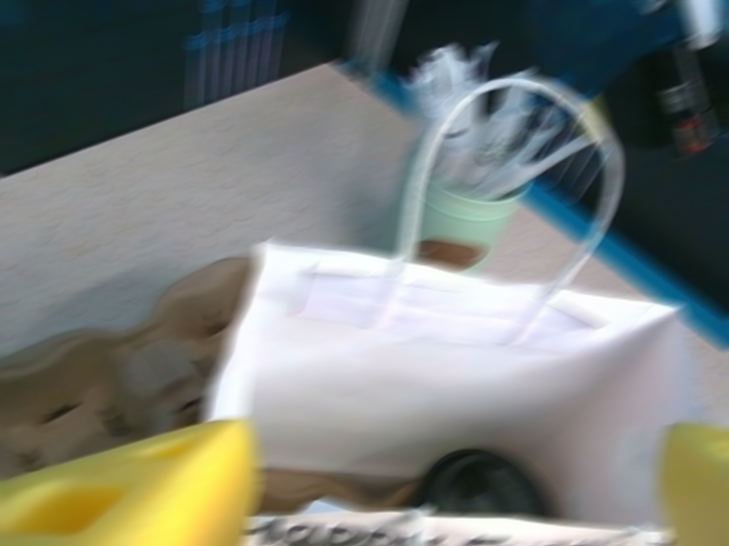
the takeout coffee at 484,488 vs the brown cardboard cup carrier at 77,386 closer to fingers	The takeout coffee.
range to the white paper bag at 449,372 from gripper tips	239 mm.
